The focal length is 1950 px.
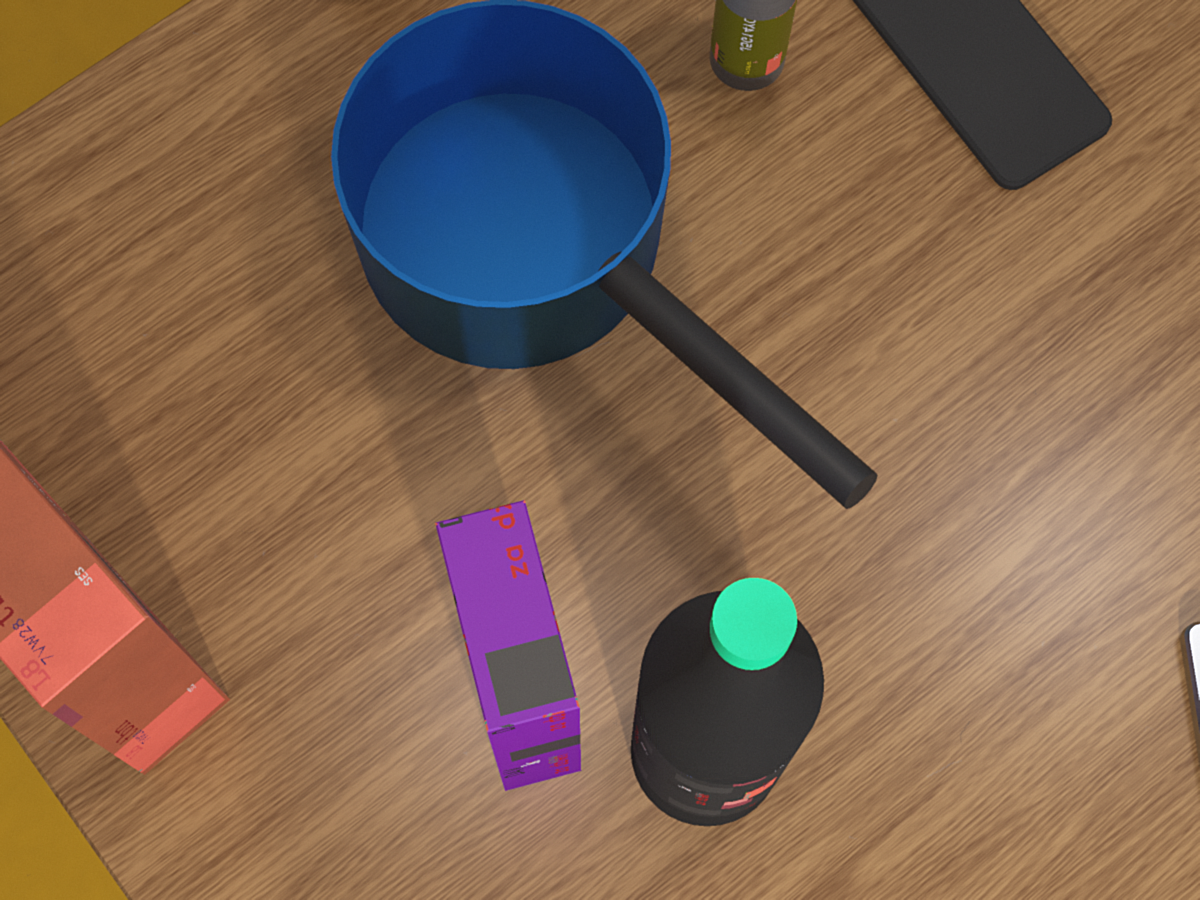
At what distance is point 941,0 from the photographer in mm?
1099

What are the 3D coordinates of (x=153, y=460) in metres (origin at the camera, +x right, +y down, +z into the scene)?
(-0.235, 0.006, 1.023)

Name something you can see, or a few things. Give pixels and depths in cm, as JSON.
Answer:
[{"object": "bottle", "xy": [724, 702], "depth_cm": 75.3}]

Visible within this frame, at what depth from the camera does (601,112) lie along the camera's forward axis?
106.7 centimetres

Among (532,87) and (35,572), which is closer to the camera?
(35,572)

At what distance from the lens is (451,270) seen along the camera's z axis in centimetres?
105.2

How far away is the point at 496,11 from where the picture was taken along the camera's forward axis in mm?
1004

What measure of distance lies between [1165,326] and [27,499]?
1.964 feet

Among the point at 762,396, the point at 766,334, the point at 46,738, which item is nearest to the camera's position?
the point at 762,396

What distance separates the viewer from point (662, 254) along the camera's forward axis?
106.0 centimetres

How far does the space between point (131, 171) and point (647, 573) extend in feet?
1.19

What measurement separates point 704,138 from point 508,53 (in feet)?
0.39

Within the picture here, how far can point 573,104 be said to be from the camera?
1.08 meters

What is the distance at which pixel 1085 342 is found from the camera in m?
1.05

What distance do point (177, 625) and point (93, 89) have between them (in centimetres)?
31.3

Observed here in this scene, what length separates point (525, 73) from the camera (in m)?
1.06

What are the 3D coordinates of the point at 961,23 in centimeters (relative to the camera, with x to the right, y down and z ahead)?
(20.3, -24.0, 109.4)

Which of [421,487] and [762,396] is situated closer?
[762,396]
